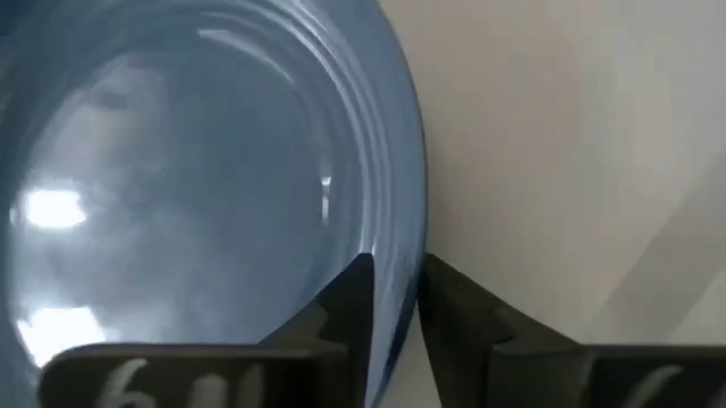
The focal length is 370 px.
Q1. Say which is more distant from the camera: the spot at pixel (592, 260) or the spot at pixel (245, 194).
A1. The spot at pixel (245, 194).

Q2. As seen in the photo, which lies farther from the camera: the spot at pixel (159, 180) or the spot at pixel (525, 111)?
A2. The spot at pixel (159, 180).

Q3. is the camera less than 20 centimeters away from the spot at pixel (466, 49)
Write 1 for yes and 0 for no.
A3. 1

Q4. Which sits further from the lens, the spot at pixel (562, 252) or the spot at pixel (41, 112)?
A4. The spot at pixel (41, 112).

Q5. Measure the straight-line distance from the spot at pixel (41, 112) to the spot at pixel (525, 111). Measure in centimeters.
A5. Approx. 21.9 centimeters.

